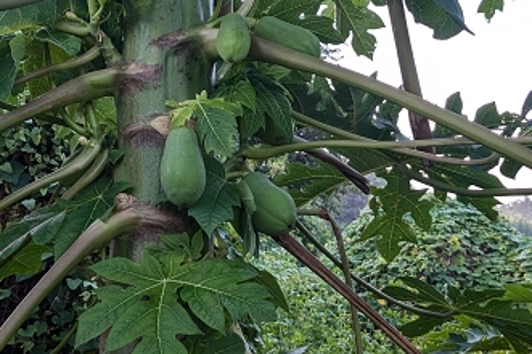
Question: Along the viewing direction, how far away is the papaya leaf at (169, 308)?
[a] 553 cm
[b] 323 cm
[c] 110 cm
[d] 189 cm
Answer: [d]

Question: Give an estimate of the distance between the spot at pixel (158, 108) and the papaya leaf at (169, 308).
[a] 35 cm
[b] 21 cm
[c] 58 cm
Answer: [a]

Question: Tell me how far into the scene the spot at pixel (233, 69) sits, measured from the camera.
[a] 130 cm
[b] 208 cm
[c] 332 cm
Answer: [b]

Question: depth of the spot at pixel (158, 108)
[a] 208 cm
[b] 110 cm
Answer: [a]

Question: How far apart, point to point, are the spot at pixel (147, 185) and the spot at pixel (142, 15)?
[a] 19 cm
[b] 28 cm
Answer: [b]

